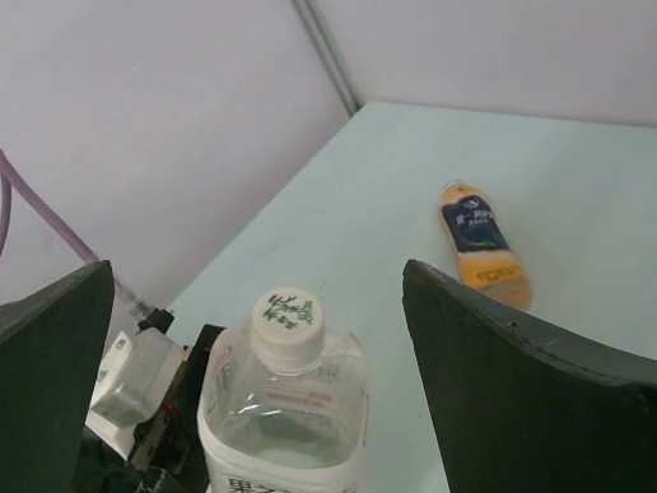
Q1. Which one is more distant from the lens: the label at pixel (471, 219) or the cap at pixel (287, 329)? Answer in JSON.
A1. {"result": "label"}

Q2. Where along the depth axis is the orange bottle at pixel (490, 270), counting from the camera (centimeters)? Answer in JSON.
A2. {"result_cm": 52.4}

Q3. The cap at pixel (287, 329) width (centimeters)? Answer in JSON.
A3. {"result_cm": 3.0}

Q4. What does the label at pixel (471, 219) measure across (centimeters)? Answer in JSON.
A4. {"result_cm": 5.4}

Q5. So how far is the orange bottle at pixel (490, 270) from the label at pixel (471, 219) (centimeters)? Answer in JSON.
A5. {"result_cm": 8.7}

